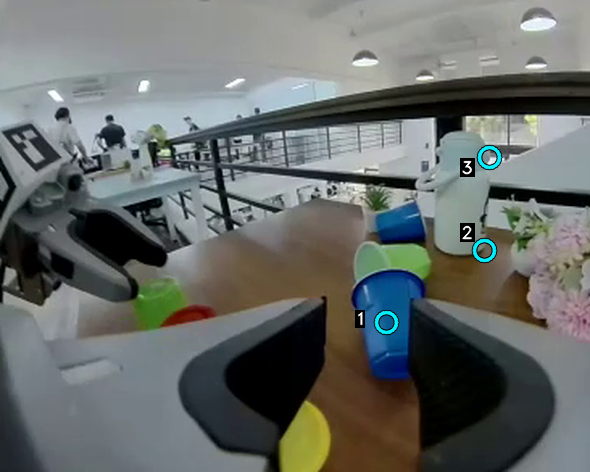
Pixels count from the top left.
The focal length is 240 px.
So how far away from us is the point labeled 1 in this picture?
0.188m.
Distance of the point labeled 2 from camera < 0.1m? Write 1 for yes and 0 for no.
0
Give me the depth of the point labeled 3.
0.257m.
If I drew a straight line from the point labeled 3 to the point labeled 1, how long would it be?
0.274m.
